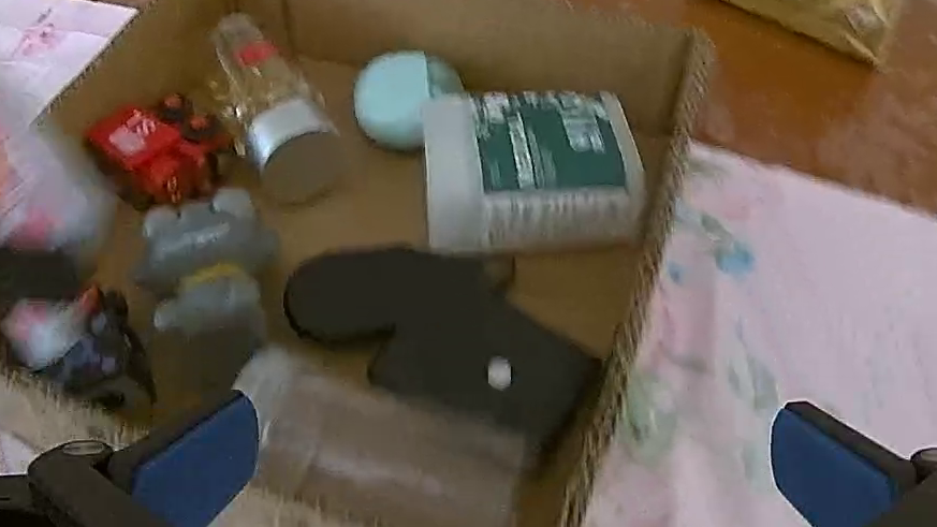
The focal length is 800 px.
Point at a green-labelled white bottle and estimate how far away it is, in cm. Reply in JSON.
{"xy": [535, 170], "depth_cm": 29.7}
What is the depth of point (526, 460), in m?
0.219
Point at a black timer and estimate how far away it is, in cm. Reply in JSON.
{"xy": [486, 357], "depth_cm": 26.8}
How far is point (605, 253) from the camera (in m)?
0.323
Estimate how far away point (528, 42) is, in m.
0.364
